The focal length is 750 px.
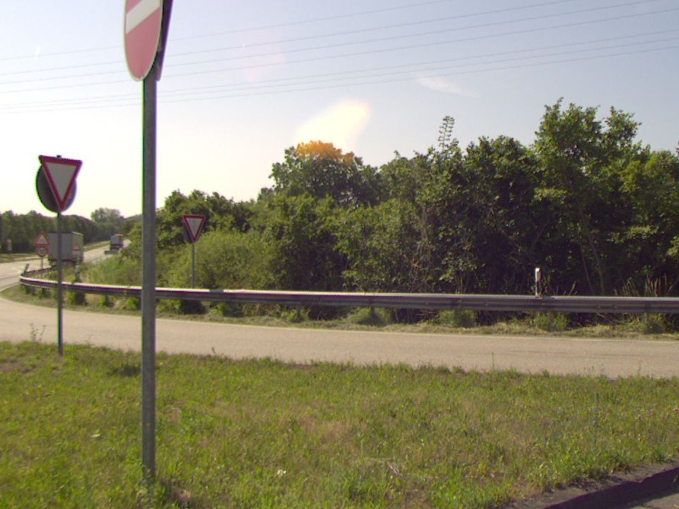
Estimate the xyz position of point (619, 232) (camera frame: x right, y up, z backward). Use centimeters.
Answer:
(830, 63, -2194)

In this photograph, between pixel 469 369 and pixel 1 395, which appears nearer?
pixel 1 395

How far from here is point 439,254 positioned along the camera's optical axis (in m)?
22.9

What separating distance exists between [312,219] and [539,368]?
1848 cm

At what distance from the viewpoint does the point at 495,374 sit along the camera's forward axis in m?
8.80

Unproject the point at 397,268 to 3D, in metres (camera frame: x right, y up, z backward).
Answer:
(1.90, -0.45, -24.48)

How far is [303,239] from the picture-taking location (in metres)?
27.2

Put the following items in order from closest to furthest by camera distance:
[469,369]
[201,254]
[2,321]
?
[469,369]
[2,321]
[201,254]

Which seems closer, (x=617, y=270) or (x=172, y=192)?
(x=617, y=270)

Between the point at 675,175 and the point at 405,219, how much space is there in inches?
345

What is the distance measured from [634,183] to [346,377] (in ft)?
53.9

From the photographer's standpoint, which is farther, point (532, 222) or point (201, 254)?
point (201, 254)

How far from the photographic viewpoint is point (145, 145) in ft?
14.0

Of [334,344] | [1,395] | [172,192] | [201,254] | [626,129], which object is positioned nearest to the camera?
[1,395]

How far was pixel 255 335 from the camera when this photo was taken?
596 inches

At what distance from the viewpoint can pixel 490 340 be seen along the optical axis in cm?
1404

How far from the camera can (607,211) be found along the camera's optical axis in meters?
24.2

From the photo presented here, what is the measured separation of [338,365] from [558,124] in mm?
13942

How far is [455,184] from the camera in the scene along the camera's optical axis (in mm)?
21567

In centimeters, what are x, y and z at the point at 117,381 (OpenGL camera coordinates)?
(-243, -134, -841)

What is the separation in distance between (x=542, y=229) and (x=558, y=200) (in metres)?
1.33

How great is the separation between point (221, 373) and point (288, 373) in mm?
792

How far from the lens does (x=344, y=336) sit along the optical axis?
48.4ft
